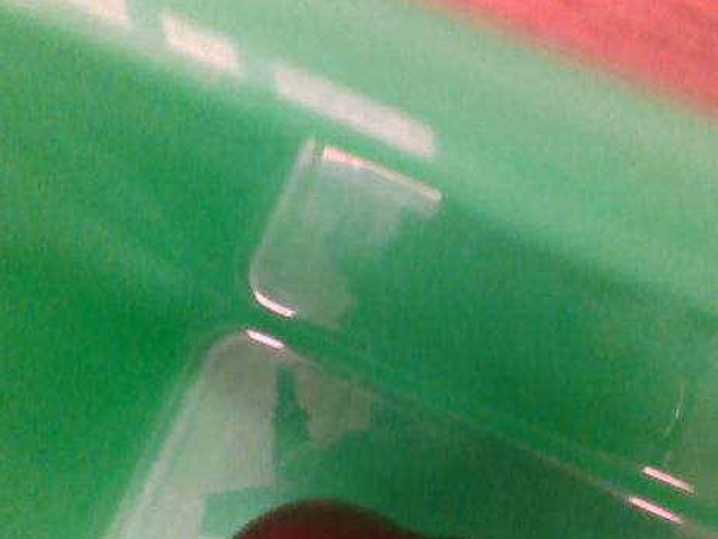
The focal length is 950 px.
Note to self: check how much farther point (501, 338) is from the camera than the glossy green plastic bin at (61, 281). 4.9 cm
From this vantage point, how far off is point (444, 458)? 18.8 cm
i need the depth for point (287, 497) 18.9 cm
Tell me how far into the scene point (504, 497) sits, measured from the camera. 18.6 cm
Please report the distance between the lens and point (408, 480). 18.8 cm
What's the depth of point (498, 225) in this frame? 19.0 cm
Need depth of point (525, 267) from the camera. 18.9 cm
